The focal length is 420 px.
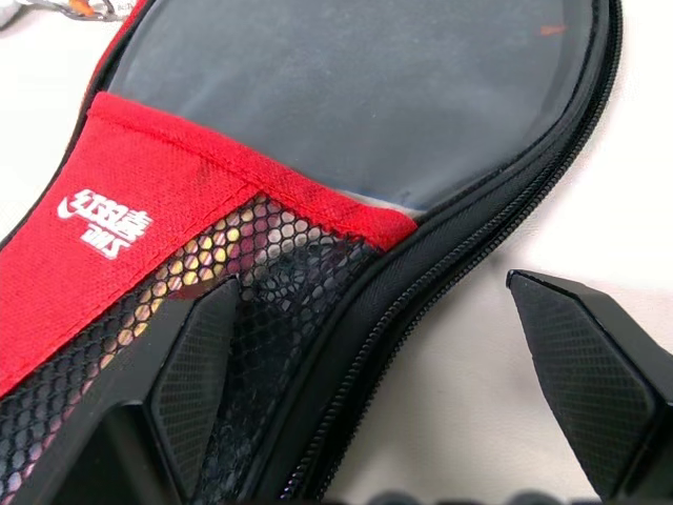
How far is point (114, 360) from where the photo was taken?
6.5cm

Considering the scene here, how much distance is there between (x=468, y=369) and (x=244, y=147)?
0.293 feet

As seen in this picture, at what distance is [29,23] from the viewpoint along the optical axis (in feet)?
0.738

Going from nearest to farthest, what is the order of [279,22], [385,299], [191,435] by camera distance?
1. [191,435]
2. [385,299]
3. [279,22]

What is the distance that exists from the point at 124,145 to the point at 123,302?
56 millimetres

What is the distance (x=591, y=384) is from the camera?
0.072 meters

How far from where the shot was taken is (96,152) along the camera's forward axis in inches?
5.55

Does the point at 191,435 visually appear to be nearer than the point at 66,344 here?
Yes

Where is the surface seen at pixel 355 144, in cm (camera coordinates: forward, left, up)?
(12.2, -0.8, 3.1)

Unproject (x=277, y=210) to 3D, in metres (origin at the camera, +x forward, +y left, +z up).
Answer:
(0.111, 0.014, 0.011)

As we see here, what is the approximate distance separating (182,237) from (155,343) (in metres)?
0.050

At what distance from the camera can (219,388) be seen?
8.3 cm

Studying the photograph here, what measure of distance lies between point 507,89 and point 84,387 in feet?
0.477

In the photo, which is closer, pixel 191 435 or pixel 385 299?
pixel 191 435

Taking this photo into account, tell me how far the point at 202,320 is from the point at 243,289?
3.0 centimetres

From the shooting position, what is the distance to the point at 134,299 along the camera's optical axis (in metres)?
0.107

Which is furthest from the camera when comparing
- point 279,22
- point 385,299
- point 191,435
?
point 279,22

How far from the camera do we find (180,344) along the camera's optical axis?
67mm

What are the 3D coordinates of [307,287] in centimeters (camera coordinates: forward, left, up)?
(10.2, 0.5, -0.9)

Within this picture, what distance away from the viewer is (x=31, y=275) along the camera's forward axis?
0.415 feet

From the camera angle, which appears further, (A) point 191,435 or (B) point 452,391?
(B) point 452,391

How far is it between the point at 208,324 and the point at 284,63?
0.097 meters

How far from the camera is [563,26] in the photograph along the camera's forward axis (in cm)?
13.4
